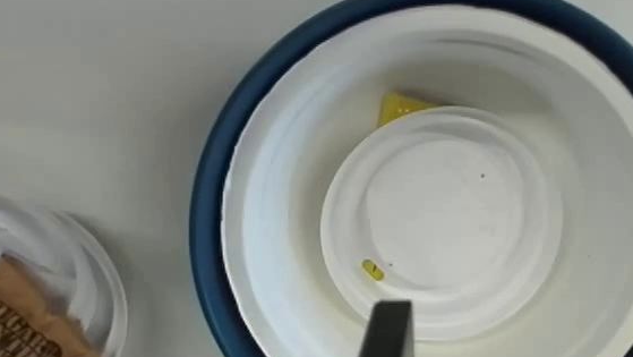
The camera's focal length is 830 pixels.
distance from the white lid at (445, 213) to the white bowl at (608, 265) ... 7.0 cm.
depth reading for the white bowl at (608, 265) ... 29.9 cm.
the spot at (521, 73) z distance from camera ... 28.6 cm.
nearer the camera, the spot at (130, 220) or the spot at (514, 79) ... The spot at (514, 79).
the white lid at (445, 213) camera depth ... 33.4 cm.
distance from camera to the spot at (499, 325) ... 33.1 cm.
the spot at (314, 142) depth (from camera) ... 31.4 cm.
